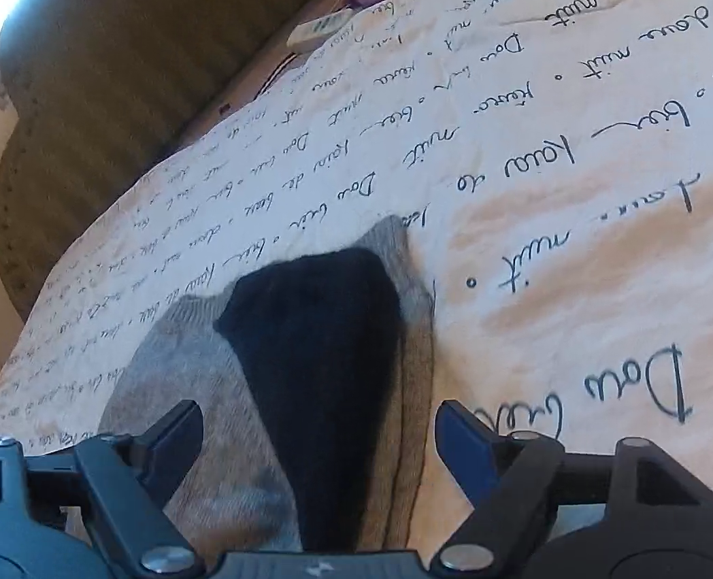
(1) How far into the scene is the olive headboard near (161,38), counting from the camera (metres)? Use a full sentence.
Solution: The camera depth at the olive headboard near (161,38) is 1.045 m.
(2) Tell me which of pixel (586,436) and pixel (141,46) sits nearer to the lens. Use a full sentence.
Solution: Of pixel (586,436) and pixel (141,46), the one in front from the camera's view is pixel (586,436).
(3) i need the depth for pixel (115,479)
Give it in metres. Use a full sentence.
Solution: Seen from the camera, pixel (115,479) lies at a depth of 0.071 m.
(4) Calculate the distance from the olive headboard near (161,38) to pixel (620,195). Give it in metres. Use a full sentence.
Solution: The straight-line distance between the olive headboard near (161,38) and pixel (620,195) is 1.173 m.
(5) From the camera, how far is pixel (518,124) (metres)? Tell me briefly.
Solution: The range from the camera to pixel (518,124) is 0.265 m.
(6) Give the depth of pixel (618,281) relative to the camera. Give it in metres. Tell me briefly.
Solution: The camera sees pixel (618,281) at a depth of 0.169 m.
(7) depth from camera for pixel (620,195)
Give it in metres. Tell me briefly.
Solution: From the lens, pixel (620,195) is about 0.188 m away.
